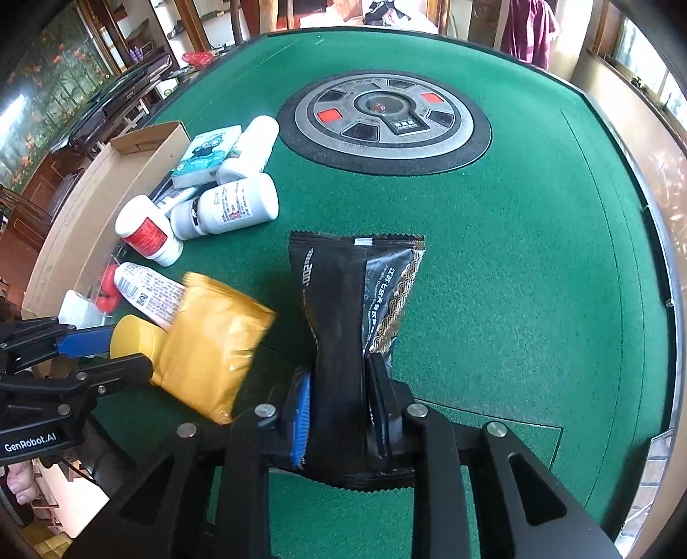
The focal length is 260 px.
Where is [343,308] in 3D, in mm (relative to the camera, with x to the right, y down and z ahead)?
(1, 7, 111)

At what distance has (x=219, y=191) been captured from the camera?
0.594ft

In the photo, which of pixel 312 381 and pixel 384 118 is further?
pixel 384 118

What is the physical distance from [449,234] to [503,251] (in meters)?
0.043

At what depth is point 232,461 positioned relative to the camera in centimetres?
5.2

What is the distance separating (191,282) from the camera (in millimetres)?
158

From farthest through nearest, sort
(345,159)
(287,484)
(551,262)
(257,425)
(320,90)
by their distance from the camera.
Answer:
1. (320,90)
2. (345,159)
3. (551,262)
4. (287,484)
5. (257,425)

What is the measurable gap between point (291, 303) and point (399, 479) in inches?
4.81

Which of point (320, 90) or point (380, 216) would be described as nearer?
point (380, 216)

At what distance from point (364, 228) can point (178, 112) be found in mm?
424

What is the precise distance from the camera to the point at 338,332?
10.9cm

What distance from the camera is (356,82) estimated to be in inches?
10.75

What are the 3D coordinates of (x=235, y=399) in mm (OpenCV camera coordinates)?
(-66, 66, 148)

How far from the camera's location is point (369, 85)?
0.267 metres

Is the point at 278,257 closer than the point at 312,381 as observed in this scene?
No

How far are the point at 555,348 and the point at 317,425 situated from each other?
161 mm

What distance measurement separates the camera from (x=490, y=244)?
0.555 feet

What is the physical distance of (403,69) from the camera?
286 mm

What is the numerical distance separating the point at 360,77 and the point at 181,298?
351mm

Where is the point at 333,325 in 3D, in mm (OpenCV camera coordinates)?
(-3, 14, 110)

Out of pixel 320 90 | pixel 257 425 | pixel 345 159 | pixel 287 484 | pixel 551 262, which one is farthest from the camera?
pixel 320 90

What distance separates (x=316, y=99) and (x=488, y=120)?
20.6 cm

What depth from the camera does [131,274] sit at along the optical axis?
0.170 metres
